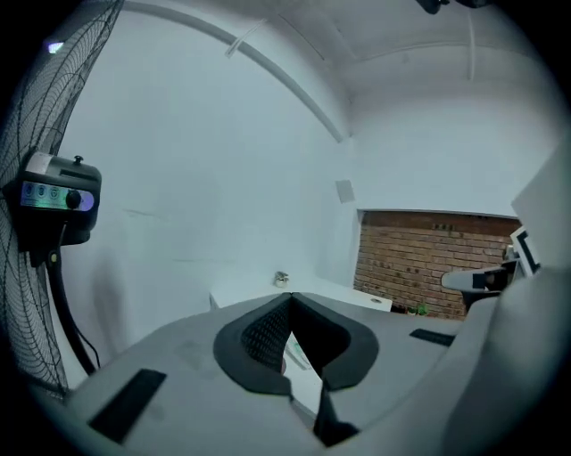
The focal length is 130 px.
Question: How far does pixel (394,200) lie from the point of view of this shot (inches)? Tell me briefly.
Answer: Pixel (394,200) is at a depth of 36.1 inches.

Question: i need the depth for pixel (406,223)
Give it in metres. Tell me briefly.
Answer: Pixel (406,223) lies at roughly 0.952 metres from the camera.

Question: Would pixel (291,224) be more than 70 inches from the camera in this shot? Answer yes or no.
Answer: no

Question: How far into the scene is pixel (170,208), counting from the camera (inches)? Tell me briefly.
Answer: From the lens, pixel (170,208) is about 14.7 inches away.

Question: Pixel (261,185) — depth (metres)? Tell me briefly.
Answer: Looking through the camera, pixel (261,185) is about 0.631 metres away.

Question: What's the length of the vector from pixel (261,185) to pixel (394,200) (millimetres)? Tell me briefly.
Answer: The distance from pixel (261,185) to pixel (394,200) is 1043 millimetres.

